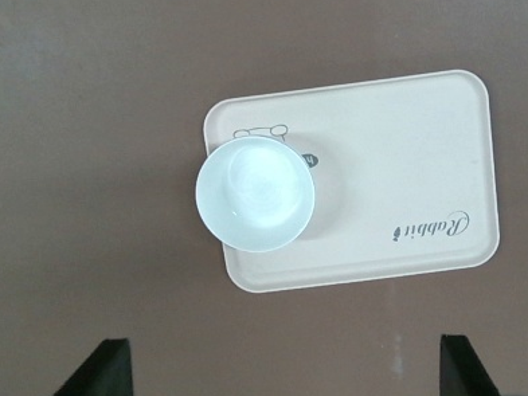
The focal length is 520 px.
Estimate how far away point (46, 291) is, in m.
0.601
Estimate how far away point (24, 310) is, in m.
0.606
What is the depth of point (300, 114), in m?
0.564
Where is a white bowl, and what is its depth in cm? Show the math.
Pixel: (255, 184)
Edge pixels: (196, 193), (313, 193)
Size in pixels = 313 − 196 = 117 px
Actual size ≈ 12.0 cm
Depth = focal length × actual size ÷ size in pixels = 520 × 12.0 ÷ 117 = 53.3 cm
